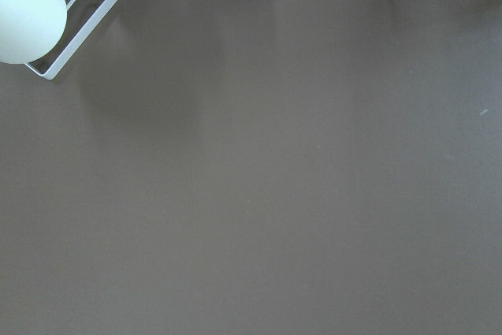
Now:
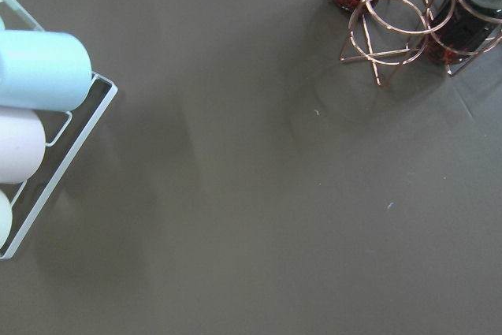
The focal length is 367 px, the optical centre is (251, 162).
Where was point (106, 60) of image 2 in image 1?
out of view
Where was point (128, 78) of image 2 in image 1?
out of view
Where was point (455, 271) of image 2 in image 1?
out of view
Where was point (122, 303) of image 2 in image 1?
[167, 151]
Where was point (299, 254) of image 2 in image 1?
[368, 143]
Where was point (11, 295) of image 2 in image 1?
[48, 119]
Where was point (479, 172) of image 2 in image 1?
out of view
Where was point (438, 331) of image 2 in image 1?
[496, 253]
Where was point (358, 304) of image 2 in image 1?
[420, 208]
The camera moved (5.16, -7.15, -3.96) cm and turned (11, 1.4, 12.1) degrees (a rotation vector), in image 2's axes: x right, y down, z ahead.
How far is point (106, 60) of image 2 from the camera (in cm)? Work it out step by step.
Same point in image 1: out of view, so can't triangulate
Depth by eye: about 44.0 cm
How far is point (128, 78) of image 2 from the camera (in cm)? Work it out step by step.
Same point in image 1: out of view, so can't triangulate
Depth by eye: about 43.4 cm
